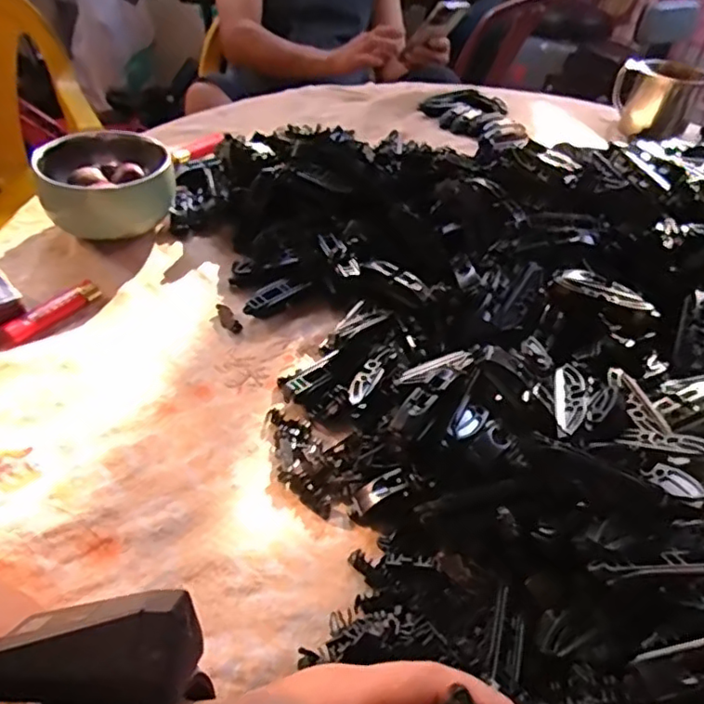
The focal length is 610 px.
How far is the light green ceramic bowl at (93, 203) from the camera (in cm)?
57.4
